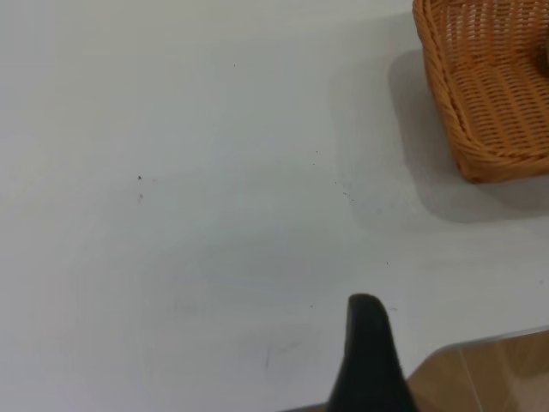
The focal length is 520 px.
The spot at pixel 533,173 is at a depth of 411 millimeters.
From the lens, the spot at pixel 215,128 is about 515 millimeters away.
The spot at pixel 471,68 has a depth from the camera of 527 millimeters.
Seen from the camera, the spot at pixel 331,52 lies further off than the spot at pixel 42,307 by about 123 millimeters.
From the spot at pixel 533,173 to the basket at 493,129 it is 94 millimeters.
The camera sees the basket at 493,129 at a depth of 492 millimeters.
From the viewpoint of this photo, the spot at pixel 262,110 is 524 millimeters away.
